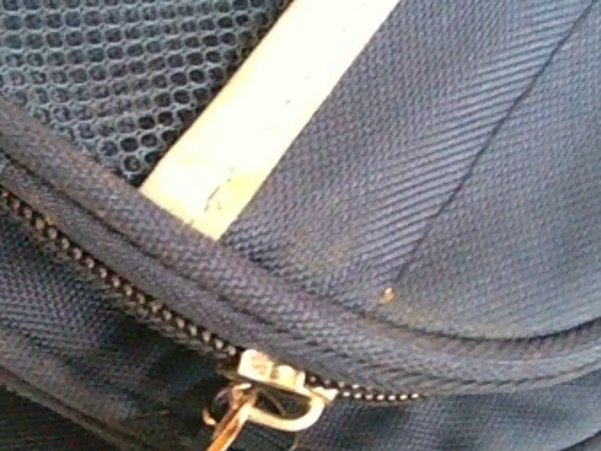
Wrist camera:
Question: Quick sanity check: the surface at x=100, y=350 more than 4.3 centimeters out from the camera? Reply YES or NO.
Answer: YES

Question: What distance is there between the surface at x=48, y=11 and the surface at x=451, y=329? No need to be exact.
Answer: 6 centimeters

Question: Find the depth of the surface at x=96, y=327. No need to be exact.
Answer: Its depth is about 8 centimeters.

